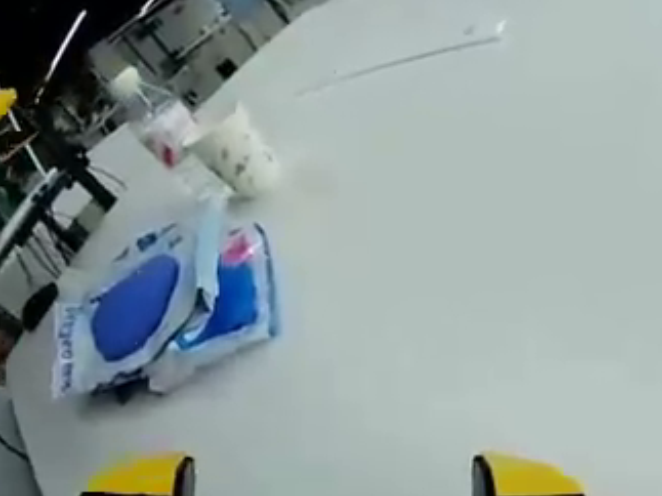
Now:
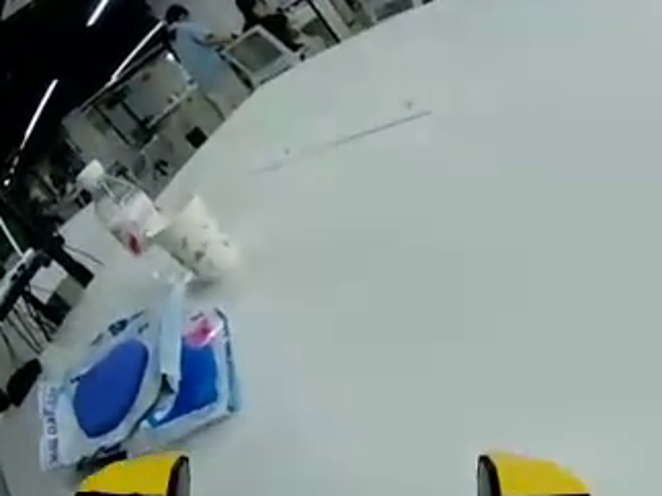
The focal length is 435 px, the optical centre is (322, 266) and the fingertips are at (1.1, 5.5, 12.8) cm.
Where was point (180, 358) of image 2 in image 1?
[216, 273]
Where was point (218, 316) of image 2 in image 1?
[258, 233]
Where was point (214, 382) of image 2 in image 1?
[252, 302]
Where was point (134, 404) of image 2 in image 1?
[161, 324]
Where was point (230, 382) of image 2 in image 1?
[271, 302]
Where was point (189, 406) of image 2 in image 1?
[224, 327]
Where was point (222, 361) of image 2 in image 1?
[262, 280]
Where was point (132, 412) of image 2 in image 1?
[159, 333]
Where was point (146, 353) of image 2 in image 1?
[177, 269]
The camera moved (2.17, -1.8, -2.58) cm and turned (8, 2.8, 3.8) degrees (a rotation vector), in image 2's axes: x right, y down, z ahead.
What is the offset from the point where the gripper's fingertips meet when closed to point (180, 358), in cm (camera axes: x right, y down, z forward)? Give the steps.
Match in image 1: (216, 273)
Lens distortion: too large to triangulate
Depth ≈ 29.9 cm
Right of the camera ≈ -10.3 cm
Down from the camera ≈ 6.7 cm
Offset = (right, down, depth) − fingertips = (-10.3, 6.7, 29.9) − (1.1, 5.5, 12.8) = (-11.4, 1.2, 17.1) cm
If I closed now, would that point be between the fingertips? no
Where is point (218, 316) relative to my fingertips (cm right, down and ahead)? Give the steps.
Match in image 1: (258, 233)
Lens distortion: too large to triangulate
Depth ≈ 37.4 cm
Right of the camera ≈ -9.2 cm
Down from the camera ≈ 4.4 cm
Offset = (right, down, depth) − fingertips = (-9.2, 4.4, 37.4) − (1.1, 5.5, 12.8) = (-10.3, -1.1, 24.6) cm
If I closed now, would that point be between the fingertips? no
